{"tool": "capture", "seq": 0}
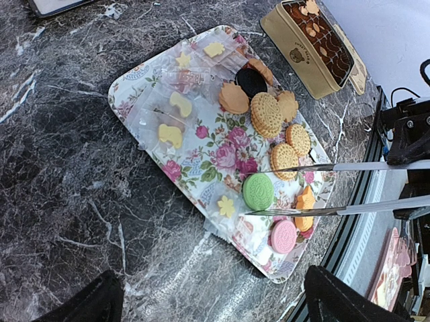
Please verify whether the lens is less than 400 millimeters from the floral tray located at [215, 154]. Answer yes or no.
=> Yes.
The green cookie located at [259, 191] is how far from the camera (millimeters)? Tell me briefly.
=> Looks like 259 millimeters.
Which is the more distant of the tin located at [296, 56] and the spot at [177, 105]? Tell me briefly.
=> Probably the tin located at [296, 56].
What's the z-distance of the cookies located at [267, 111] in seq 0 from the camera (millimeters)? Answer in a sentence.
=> That's 266 millimeters.
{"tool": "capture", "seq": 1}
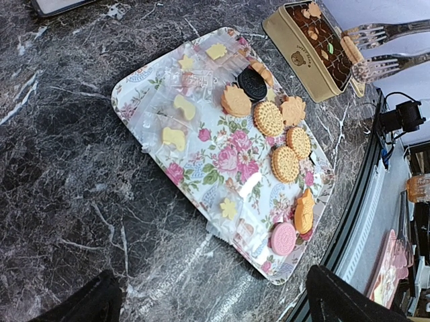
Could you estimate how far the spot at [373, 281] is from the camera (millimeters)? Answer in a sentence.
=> That's 403 millimeters.
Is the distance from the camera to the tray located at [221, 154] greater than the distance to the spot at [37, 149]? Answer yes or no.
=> Yes.
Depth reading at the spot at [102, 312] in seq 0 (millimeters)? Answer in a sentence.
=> I'd estimate 74 millimeters.
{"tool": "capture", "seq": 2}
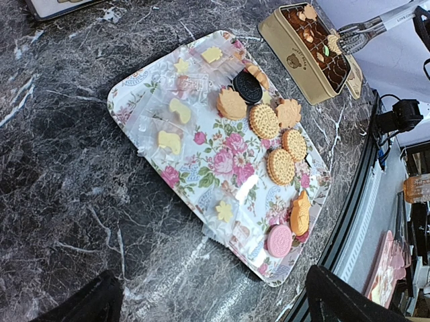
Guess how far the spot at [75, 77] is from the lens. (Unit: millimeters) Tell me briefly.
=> 191 millimeters, roughly.
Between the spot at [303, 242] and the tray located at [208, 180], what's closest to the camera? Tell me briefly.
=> Closer: the tray located at [208, 180]
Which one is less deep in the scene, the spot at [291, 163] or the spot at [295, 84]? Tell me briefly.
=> Looks like the spot at [291, 163].
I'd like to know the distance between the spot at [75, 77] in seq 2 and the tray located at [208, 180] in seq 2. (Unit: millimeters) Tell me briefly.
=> Just about 174 millimeters.
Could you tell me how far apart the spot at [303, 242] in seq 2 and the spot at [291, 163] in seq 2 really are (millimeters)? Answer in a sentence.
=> I get 111 millimeters.
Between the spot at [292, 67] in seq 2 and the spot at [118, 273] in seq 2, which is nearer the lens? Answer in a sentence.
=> That would be the spot at [118, 273] in seq 2.
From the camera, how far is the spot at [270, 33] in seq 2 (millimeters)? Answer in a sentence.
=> Its depth is about 338 millimeters.
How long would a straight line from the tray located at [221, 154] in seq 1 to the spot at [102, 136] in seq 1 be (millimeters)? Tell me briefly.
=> Roughly 126 millimeters.
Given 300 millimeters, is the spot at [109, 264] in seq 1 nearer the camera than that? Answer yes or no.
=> Yes.
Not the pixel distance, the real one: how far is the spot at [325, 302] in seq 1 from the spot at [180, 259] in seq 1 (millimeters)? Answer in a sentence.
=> That's roughly 161 millimeters.
